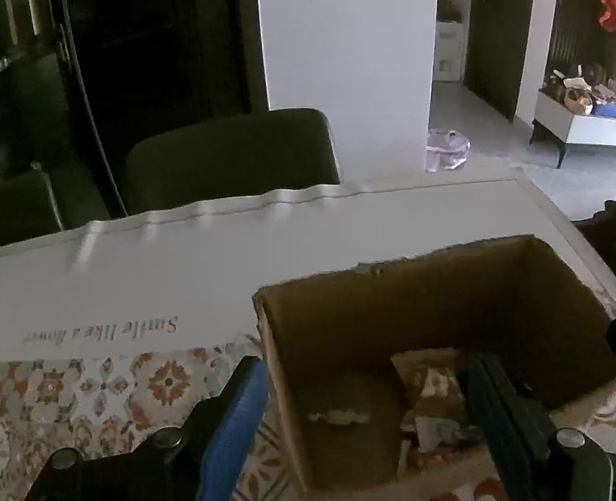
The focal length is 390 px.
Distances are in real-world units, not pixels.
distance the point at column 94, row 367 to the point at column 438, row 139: 173 cm.
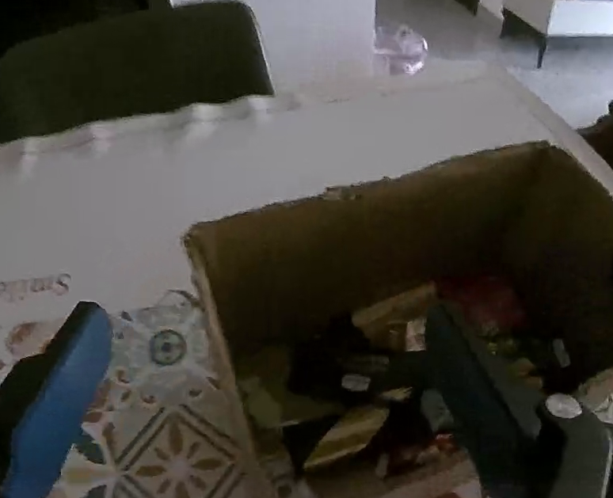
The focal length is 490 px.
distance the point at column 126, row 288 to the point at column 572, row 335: 35 cm.
